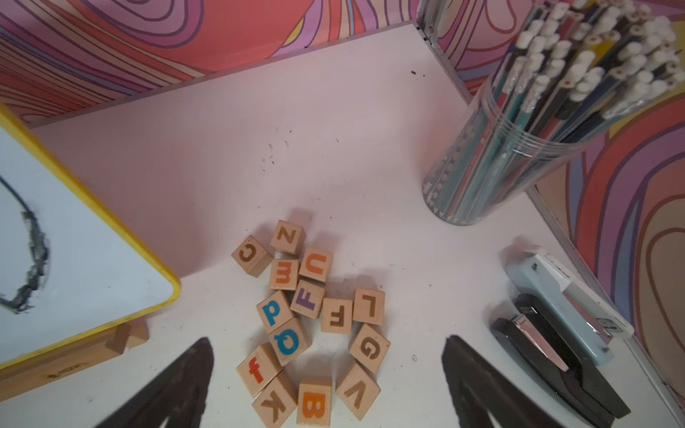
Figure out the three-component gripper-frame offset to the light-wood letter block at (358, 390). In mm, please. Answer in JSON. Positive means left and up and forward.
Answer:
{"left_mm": -22, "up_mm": -140, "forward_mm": 64}
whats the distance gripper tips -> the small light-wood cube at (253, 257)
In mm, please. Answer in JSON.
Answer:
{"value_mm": 191}
